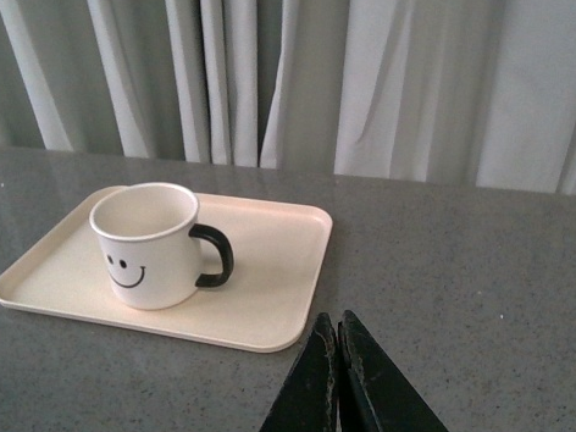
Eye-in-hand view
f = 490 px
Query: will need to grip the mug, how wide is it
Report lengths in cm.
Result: about 8.8 cm
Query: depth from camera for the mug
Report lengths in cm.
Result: about 39.4 cm
